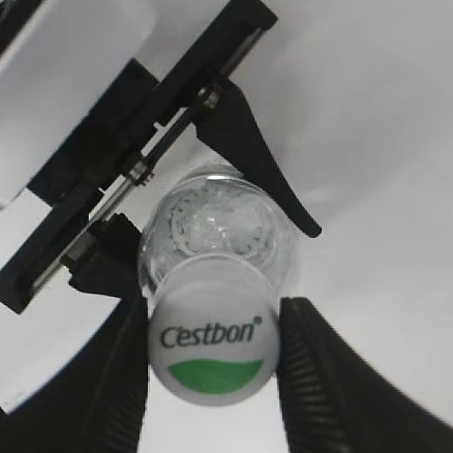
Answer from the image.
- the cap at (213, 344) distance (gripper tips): 9 millimeters
